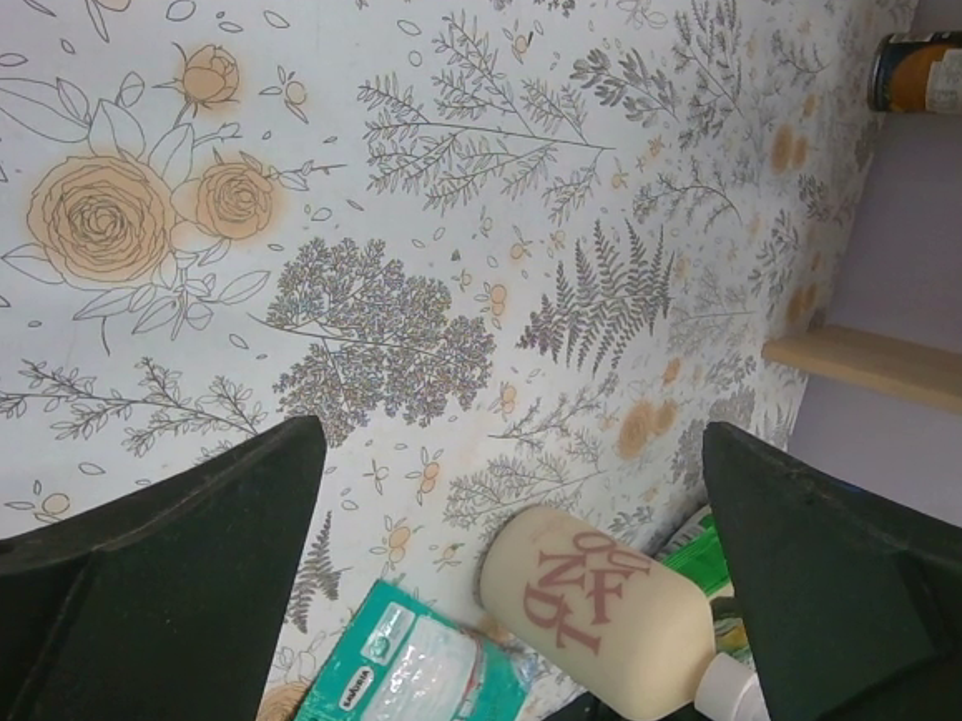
> In the approach direction, what's the distance between the fingertips and the beige bottle?
Approximately 2.9 centimeters.
> Lateral offset, tool tip to the teal-and-white candy bag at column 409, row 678?
About 5.4 centimeters left.
> What lateral offset separates the beige bottle from the gripper's fingertips?
Something like 4.6 centimeters right.
